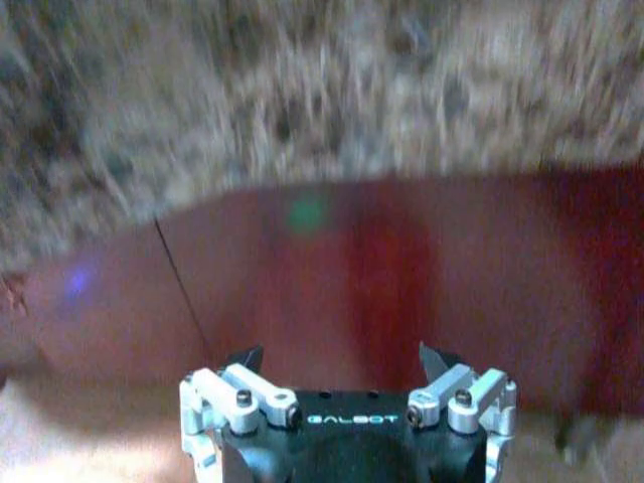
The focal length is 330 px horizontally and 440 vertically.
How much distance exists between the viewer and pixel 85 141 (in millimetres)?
322

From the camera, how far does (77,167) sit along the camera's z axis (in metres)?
0.335

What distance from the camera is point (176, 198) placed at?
0.373 m
